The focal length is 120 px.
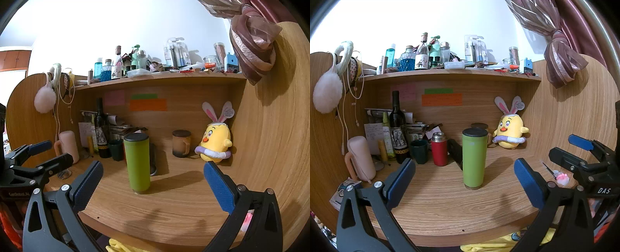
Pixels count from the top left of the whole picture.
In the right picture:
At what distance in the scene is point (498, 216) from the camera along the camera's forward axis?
223 mm

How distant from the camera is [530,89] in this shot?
511mm

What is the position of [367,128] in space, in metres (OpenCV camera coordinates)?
(-0.422, 0.013, 0.389)

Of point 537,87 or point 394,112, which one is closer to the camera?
point 394,112

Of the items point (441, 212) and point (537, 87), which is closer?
point (441, 212)

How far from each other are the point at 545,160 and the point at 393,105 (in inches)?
26.44

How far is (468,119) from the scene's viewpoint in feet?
2.11

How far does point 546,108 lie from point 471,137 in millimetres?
376

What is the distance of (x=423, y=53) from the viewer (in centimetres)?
36.0

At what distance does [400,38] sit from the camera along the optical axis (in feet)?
1.52

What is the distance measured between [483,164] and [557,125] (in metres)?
0.33

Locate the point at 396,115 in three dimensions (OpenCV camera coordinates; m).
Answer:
(-0.259, -0.037, 0.397)

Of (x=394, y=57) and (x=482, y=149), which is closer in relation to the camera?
(x=482, y=149)

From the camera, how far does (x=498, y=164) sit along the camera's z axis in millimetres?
462

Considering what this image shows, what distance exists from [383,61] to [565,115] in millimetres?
714

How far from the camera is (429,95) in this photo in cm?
57.5

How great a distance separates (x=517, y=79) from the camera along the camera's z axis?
478 mm
